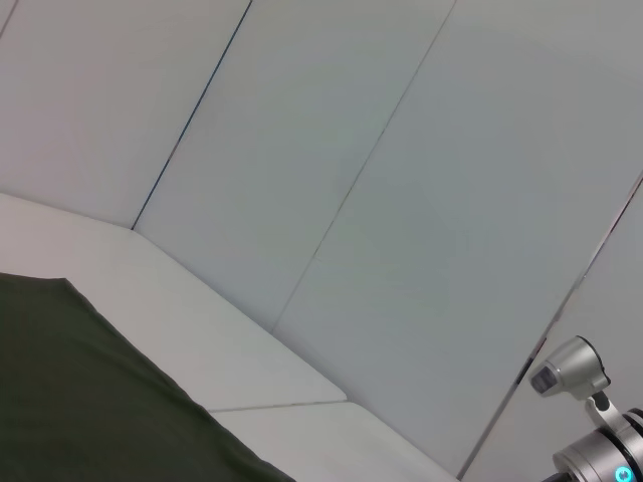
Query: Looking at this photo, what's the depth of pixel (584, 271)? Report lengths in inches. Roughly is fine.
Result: ~33 inches.
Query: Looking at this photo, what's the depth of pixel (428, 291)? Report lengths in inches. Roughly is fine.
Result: ~37 inches.
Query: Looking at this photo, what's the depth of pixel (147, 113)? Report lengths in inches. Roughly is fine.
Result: ~43 inches.
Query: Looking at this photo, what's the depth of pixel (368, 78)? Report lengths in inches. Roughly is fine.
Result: ~41 inches.
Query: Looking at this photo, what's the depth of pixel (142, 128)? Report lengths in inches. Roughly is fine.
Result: ~44 inches.
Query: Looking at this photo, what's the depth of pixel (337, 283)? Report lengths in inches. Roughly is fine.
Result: ~39 inches.
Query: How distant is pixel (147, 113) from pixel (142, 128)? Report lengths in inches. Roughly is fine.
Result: ~1 inch.
